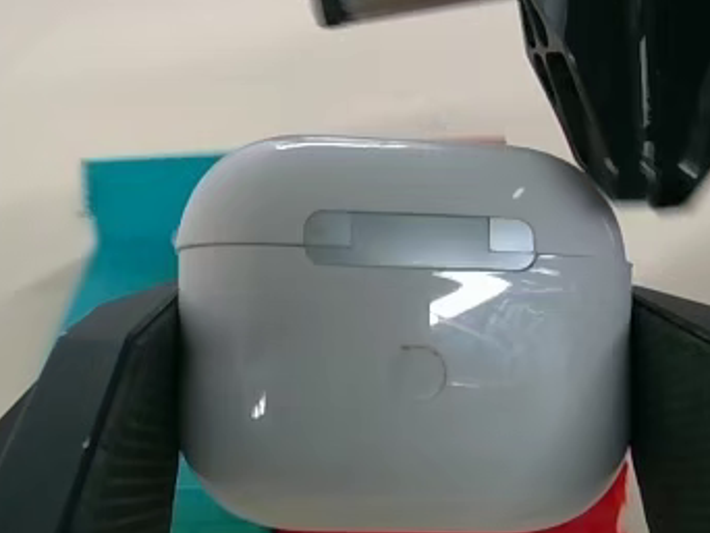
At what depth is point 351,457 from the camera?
8.8 cm

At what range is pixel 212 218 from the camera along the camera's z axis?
89 millimetres

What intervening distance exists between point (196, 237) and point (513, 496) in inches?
1.73

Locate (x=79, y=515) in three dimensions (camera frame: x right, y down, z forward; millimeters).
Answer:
(-21, 19, 61)

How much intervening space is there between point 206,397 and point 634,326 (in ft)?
0.158

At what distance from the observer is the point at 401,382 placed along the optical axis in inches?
3.49

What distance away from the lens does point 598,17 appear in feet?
0.296

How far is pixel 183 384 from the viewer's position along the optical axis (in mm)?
92

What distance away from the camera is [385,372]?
0.290 ft

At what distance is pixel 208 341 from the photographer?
0.295 ft

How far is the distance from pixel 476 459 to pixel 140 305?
40mm

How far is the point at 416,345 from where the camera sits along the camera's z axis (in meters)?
0.088

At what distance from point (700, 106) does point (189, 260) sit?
0.056 metres

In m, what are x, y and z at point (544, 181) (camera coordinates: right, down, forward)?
(0.021, -0.009, 0.089)

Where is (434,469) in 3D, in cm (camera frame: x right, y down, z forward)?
(0.8, 2.2, 8.7)

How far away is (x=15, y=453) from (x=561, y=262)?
57 millimetres

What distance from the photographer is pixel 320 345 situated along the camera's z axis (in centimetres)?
8.8
